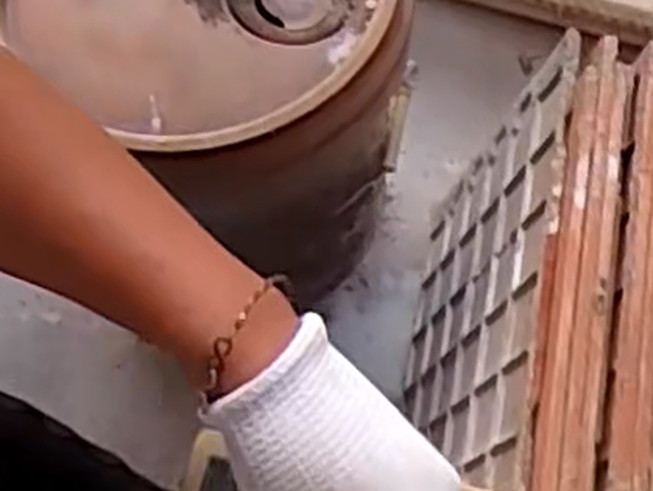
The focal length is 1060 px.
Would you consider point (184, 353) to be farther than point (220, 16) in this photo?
No

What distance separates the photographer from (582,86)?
674 millimetres

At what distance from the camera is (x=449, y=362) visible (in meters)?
0.826

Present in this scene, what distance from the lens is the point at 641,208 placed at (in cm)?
63.6

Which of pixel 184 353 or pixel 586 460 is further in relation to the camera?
pixel 586 460

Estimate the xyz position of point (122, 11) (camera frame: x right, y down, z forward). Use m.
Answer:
(-0.136, -0.156, 0.704)

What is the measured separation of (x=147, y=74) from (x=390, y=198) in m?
0.382

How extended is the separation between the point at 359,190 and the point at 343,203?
0.020 meters

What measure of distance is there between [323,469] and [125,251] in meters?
0.106

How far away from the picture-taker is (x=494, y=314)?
0.736 meters

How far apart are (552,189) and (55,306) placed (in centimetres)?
50.3

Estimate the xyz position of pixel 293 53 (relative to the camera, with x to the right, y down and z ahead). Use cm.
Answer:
(-2.2, -12.7, 70.0)

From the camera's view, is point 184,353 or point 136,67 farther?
point 136,67

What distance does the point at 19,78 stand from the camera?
42.1 centimetres

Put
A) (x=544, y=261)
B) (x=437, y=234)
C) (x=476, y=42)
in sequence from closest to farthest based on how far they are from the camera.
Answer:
(x=544, y=261) < (x=437, y=234) < (x=476, y=42)

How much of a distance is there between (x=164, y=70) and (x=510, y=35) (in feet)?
1.648

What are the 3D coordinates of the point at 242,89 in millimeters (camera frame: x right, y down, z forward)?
(-54, -100, 680)

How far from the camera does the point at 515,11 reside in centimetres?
107.7

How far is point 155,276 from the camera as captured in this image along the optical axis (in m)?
0.381

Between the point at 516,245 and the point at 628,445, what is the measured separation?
0.181m

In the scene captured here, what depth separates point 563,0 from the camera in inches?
40.50

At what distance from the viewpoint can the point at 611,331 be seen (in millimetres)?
635

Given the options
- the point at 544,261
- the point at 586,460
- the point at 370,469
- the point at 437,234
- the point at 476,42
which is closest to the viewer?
the point at 370,469
